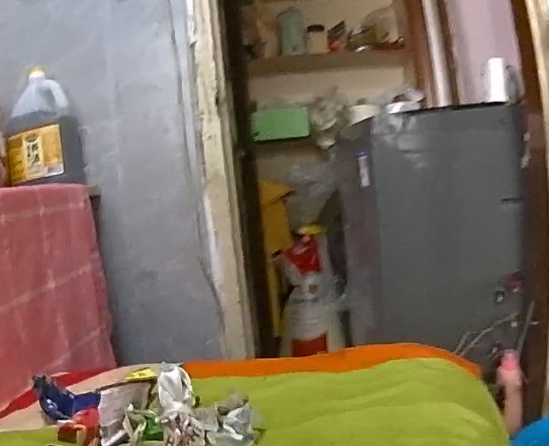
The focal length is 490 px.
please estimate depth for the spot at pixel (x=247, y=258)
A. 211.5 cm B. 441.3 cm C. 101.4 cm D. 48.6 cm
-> C
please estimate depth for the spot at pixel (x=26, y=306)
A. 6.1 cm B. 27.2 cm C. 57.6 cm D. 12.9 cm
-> C
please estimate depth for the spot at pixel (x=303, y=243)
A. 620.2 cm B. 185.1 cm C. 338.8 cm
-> B
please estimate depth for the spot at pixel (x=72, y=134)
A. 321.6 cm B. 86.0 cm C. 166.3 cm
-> B
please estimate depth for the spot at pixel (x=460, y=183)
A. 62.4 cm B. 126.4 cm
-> B
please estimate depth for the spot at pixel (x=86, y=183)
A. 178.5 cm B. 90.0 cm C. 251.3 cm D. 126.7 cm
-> B
